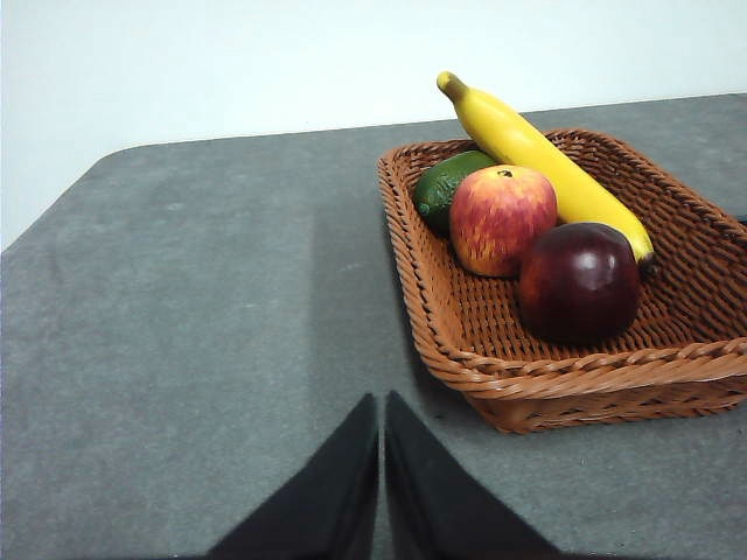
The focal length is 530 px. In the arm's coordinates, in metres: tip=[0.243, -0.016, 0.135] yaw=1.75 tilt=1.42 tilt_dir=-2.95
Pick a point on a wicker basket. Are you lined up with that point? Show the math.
Wicker basket: at (560, 378)
Going straight down, the gripper lands: below the picture
Gap right in the picture ~ 0.064 m
Gap up in the picture ~ 0.070 m
Picture right, in the arm's axes = (cos(yaw), sin(yaw)) = (cos(1.75), sin(1.75)) = (-0.178, 0.984)
Picture up, in the arm's axes = (-sin(yaw), cos(yaw)) = (-0.984, -0.178)
Move = gap right * picture right + gap up * picture up = 0.064 * (-0.178, 0.984) + 0.070 * (-0.984, -0.178) = (-0.080, 0.051) m
New position = tip + move = (0.243, -0.016) + (-0.080, 0.051) = (0.163, 0.035) m
Distance to move = sqrt((-0.080)**2 + 0.051**2) = 0.095 m
Lined up (within 0.02 m)? 0.095 >= 0.02, so no
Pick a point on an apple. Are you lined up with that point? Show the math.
Apple: at (502, 217)
Going straight down, the gripper lands: below the picture
Gap right in the picture ~ 0.069 m
Gap up in the picture ~ 0.208 m
Picture right, in the arm's axes = (cos(yaw), sin(yaw)) = (cos(1.75), sin(1.75)) = (-0.178, 0.984)
Picture up, in the arm's axes = (-sin(yaw), cos(yaw)) = (-0.984, -0.178)
Move = gap right * picture right + gap up * picture up = 0.069 * (-0.178, 0.984) + 0.208 * (-0.984, -0.178) = (-0.217, 0.031) m
New position = tip + move = (0.243, -0.016) + (-0.217, 0.031) = (0.026, 0.015) m
Distance to move = sqrt((-0.217)**2 + 0.031**2) = 0.219 m
Lined up (within 0.02 m)? 0.219 >= 0.02, so no
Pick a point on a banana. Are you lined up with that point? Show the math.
Banana: at (543, 161)
Going straight down, the gripper lands: below the picture
Gap right in the picture ~ 0.115 m
Gap up in the picture ~ 0.288 m
Picture right, in the arm's axes = (cos(yaw), sin(yaw)) = (cos(1.75), sin(1.75)) = (-0.178, 0.984)
Picture up, in the arm's axes = (-sin(yaw), cos(yaw)) = (-0.984, -0.178)
Move = gap right * picture right + gap up * picture up = 0.115 * (-0.178, 0.984) + 0.288 * (-0.984, -0.178) = (-0.304, 0.062) m
New position = tip + move = (0.243, -0.016) + (-0.304, 0.062) = (-0.061, 0.046) m
Distance to move = sqrt((-0.304)**2 + 0.062**2) = 0.310 m
Lined up (within 0.02 m)? 0.310 >= 0.02, so no
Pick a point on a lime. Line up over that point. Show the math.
Lime: at (449, 186)
Going straight down, the gripper lands: below the picture
Gap right in the picture ~ 0.045 m
Gap up in the picture ~ 0.276 m
Picture right, in the arm's axes = (cos(yaw), sin(yaw)) = (cos(1.75), sin(1.75)) = (-0.178, 0.984)
Picture up, in the arm's axes = (-sin(yaw), cos(yaw)) = (-0.984, -0.178)
Move = gap right * picture right + gap up * picture up = 0.045 * (-0.178, 0.984) + 0.276 * (-0.984, -0.178) = (-0.280, -0.005) m
New position = tip + move = (0.243, -0.016) + (-0.280, -0.005) = (-0.037, -0.021) m
Distance to move = sqrt((-0.280)**2 + (-0.005)**2) = 0.280 m
Lined up to begin with (within 0.02 m)? 0.280 >= 0.02, so no
